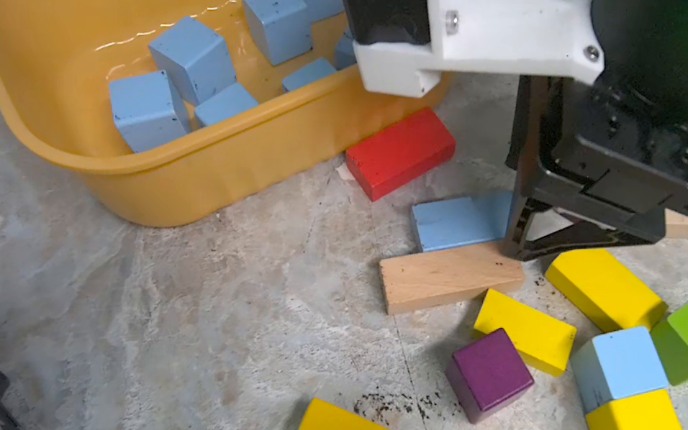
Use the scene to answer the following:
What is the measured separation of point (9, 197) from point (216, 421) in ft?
0.569

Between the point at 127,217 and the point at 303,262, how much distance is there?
0.296ft

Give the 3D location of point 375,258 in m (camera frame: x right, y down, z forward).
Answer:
(0.019, 0.024, 0.275)

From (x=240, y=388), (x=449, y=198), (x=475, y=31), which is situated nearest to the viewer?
(x=475, y=31)

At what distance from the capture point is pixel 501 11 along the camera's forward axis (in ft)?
0.585

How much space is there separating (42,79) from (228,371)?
19.3cm

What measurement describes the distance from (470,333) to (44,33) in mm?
288

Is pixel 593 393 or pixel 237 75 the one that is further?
pixel 237 75

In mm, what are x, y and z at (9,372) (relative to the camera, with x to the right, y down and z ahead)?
(-157, 74, 258)

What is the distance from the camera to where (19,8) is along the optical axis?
0.318 metres

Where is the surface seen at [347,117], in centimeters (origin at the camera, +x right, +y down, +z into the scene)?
(0.4, -4.7, 27.7)

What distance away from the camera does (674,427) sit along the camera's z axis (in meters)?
0.183

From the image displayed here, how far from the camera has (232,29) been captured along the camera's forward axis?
1.209ft

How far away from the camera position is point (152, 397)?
0.803 ft

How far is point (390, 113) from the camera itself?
298 mm

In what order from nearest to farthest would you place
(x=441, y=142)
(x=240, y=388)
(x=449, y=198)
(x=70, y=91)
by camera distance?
(x=240, y=388)
(x=449, y=198)
(x=441, y=142)
(x=70, y=91)

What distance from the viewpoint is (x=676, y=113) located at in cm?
15.8

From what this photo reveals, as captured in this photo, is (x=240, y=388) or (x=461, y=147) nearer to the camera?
(x=240, y=388)

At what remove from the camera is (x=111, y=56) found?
0.357 metres

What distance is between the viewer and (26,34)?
321mm

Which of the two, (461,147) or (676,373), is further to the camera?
(461,147)

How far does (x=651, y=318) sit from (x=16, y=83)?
13.31 inches

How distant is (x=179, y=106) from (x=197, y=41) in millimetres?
36
